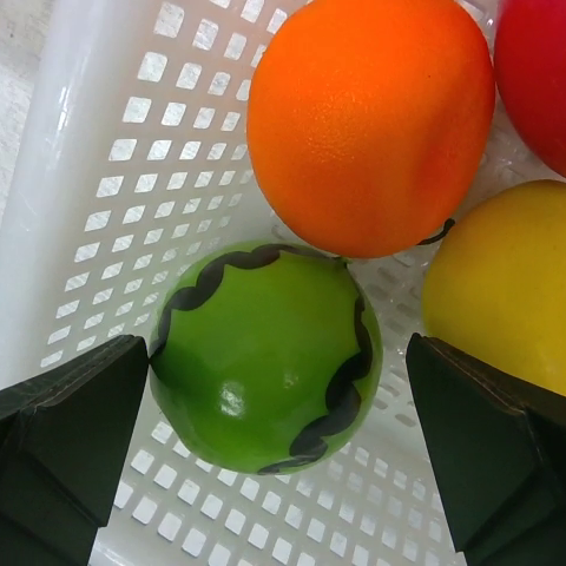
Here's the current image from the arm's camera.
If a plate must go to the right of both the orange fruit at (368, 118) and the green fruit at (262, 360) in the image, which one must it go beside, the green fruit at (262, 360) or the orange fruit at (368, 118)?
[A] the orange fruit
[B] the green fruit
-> A
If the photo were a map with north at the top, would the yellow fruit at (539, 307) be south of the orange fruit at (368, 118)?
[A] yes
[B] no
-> A
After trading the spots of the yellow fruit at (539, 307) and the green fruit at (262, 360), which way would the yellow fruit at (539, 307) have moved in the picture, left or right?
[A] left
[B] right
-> A
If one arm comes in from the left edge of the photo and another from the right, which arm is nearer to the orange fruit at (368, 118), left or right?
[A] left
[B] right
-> B
